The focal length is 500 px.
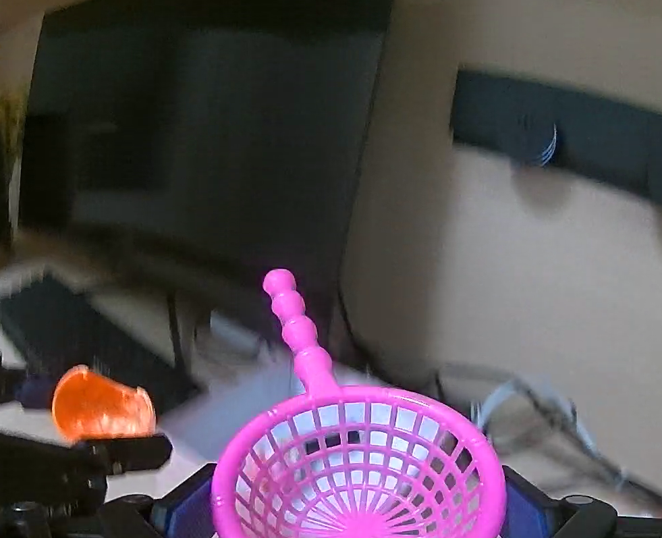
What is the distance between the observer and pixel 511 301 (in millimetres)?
496

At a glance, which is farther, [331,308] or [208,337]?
[208,337]

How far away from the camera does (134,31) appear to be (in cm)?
58.3

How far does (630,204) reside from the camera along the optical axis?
404 millimetres

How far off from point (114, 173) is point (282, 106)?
292mm

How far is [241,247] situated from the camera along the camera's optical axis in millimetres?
520

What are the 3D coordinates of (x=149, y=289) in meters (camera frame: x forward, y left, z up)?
(0.748, 0.282, -0.025)

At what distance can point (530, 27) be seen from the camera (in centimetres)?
42.5

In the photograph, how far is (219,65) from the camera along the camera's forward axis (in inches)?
19.94

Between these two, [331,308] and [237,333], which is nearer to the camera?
[331,308]

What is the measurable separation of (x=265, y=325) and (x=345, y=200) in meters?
0.161

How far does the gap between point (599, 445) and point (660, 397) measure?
87mm

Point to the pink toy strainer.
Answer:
(359, 506)

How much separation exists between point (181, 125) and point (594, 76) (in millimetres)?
437

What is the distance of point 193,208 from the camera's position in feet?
1.810

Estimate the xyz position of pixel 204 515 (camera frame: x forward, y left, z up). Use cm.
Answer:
(10.2, 3.0, -5.5)

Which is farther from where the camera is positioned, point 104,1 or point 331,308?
point 104,1

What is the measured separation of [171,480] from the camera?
37.8cm
